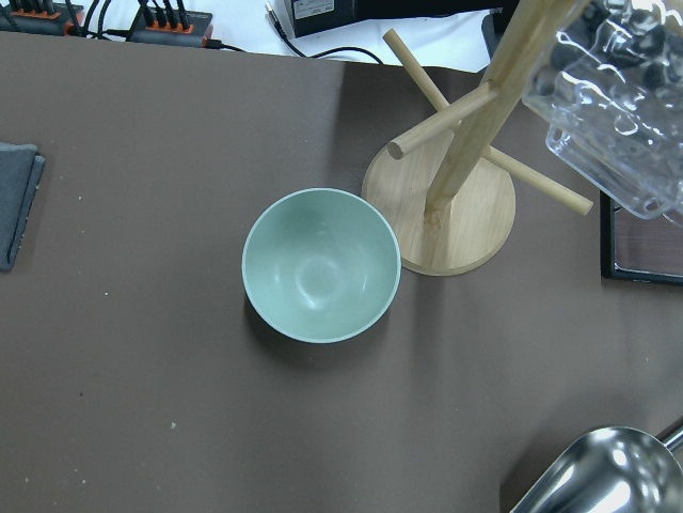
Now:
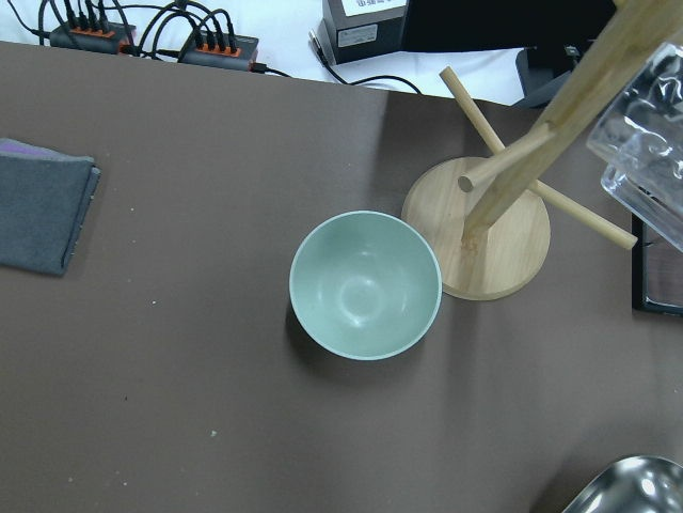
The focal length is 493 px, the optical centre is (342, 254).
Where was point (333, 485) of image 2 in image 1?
[299, 472]
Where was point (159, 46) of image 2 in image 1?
[107, 26]
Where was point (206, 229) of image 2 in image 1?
[158, 214]
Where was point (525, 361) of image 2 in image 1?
[492, 336]
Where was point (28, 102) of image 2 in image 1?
out of view
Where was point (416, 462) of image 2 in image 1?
[383, 444]
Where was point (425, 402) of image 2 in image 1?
[391, 382]
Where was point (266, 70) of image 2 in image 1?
[221, 46]
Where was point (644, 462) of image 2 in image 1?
[615, 432]
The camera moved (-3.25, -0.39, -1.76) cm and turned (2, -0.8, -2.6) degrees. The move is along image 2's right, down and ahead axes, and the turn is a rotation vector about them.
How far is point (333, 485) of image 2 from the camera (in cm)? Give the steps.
In image 1: (299, 472)
Lens distortion: small
Without the rotation = (299, 472) rotated by (-2, 0.8, 2.6) degrees = (295, 491)
Disparity in x = 295 - 333 = -38 px
Pixels from centre = 295 - 342 = -47 px
Depth = (focal length * move right - pixels from centre * move ahead) / disparity = (493 * (-3.25) - (-47) * (-1.76)) / (-38) = (-1602.25 - 82.72) / (-38) = -1684.97 / (-38) = 44.3 cm
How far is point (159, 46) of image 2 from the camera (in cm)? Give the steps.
In image 1: (107, 26)
Lens distortion: small
Without the rotation = (107, 26) rotated by (-2, 0.8, 2.6) degrees = (129, 38)
Disparity in x = 129 - 159 = -30 px
Pixels from centre = 129 - 342 = -213 px
Depth = (focal length * move right - pixels from centre * move ahead) / disparity = (493 * (-3.25) - (-213) * (-1.76)) / (-30) = (-1602.25 - 374.88) / (-30) = -1977.13 / (-30) = 65.9 cm
